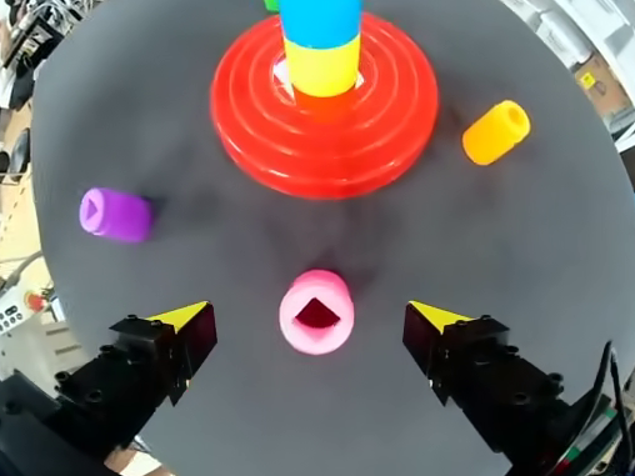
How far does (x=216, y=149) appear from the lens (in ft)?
0.591

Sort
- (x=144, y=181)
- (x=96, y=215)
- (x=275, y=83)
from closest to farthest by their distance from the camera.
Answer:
1. (x=96, y=215)
2. (x=275, y=83)
3. (x=144, y=181)

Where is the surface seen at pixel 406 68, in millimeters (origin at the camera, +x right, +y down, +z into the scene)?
(65, -122, 155)

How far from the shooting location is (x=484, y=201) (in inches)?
6.66

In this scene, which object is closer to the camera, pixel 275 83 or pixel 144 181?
pixel 275 83

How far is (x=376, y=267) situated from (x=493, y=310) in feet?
0.333

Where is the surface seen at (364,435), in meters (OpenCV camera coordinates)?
(0.036, 0.155, 0.161)

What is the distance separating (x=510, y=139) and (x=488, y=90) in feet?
0.288

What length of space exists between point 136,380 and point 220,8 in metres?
0.328

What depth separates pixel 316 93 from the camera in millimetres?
151

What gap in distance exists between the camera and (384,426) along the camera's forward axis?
0.528 feet

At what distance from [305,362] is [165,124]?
0.220 metres

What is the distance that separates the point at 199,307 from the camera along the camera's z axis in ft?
0.309

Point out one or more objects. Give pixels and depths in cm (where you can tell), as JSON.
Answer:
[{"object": "pink cylinder", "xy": [315, 311]}, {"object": "orange cylinder", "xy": [495, 133], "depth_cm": 13.4}]

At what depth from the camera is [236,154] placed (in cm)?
16.0

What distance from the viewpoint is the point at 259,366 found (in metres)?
0.169

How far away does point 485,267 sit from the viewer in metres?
0.166
